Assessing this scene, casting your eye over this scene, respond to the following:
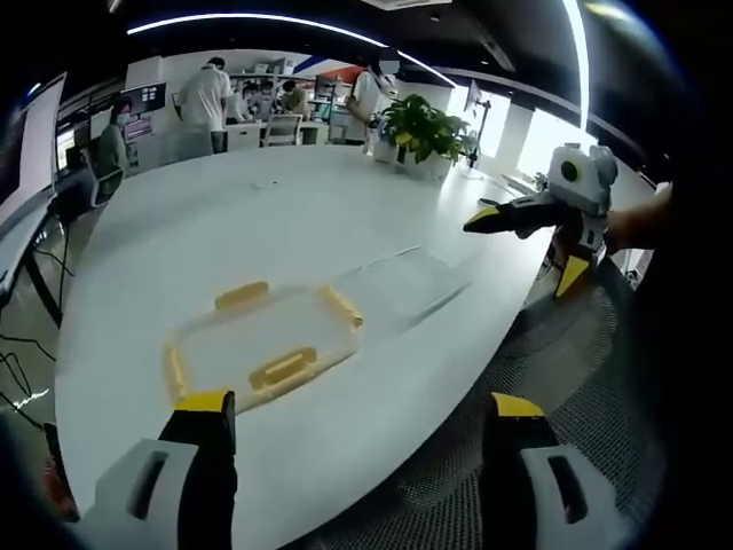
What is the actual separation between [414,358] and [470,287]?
17.9 centimetres

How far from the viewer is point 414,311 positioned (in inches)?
11.41

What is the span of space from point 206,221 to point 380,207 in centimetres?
36.8

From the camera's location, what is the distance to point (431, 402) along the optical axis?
199 millimetres

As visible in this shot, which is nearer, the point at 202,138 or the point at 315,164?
the point at 315,164

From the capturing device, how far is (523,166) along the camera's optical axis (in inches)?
146.75

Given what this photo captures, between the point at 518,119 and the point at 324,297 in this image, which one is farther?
the point at 518,119

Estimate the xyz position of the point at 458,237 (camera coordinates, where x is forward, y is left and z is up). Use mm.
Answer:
(491, -205, 99)

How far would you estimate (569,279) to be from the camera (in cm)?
14.7

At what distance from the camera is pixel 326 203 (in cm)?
49.6

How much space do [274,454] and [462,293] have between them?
0.31m

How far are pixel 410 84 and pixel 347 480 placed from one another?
724.9cm

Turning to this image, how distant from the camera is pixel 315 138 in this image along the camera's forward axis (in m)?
2.85

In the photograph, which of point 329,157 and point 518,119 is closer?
point 329,157

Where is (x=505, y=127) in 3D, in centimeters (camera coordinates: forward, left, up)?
(368.2, -298.6, 328.0)

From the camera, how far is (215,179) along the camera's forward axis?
1.827 feet

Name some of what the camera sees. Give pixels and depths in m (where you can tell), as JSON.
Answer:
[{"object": "clear plastic container", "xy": [261, 344]}, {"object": "white table", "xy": [229, 218], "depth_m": 0.389}, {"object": "potted plant", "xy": [426, 132], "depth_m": 0.733}]

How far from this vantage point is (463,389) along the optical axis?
0.21m
